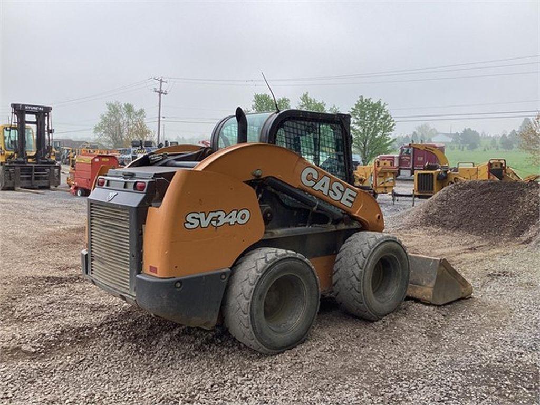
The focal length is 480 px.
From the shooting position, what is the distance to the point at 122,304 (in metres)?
5.10

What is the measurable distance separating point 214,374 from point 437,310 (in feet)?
8.76

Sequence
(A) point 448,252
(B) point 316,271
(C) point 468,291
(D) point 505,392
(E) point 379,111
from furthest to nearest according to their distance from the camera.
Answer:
(E) point 379,111 → (A) point 448,252 → (C) point 468,291 → (B) point 316,271 → (D) point 505,392

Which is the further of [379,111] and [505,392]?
[379,111]

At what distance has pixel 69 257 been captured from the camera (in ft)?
24.8

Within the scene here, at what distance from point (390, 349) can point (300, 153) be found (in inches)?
80.4

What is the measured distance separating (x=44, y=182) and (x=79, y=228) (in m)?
9.95

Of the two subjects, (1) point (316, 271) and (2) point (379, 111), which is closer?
(1) point (316, 271)

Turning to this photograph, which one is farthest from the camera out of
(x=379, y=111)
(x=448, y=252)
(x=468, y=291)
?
(x=379, y=111)

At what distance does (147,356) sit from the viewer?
3.88 meters

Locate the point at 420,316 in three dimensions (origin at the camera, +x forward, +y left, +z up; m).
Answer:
(4.88, -1.53, -1.16)

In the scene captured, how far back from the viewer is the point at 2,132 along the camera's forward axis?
18953 mm

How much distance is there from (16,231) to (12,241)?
111 centimetres

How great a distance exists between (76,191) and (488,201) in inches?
540

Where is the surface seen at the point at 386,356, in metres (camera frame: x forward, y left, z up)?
(3.94, -0.96, -1.27)

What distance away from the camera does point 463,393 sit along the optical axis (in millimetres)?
3367

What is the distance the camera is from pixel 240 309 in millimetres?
3682

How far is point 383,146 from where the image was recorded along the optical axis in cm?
4666

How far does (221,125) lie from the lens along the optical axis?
199 inches

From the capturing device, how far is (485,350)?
4078 millimetres

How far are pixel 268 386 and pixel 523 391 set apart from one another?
1.83 meters

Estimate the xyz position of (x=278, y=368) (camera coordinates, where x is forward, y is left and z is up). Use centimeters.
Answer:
(366, -7, -127)
